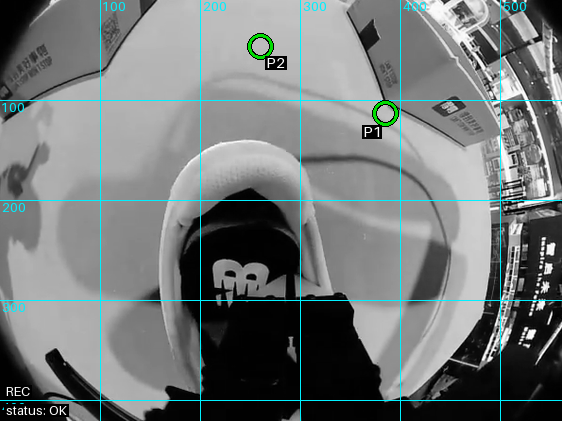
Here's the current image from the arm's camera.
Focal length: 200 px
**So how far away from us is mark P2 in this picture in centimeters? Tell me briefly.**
Somewhere near 19 centimeters.

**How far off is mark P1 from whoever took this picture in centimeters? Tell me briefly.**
It's 24 centimeters away.

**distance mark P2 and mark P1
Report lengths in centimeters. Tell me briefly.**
About 20 centimeters apart.

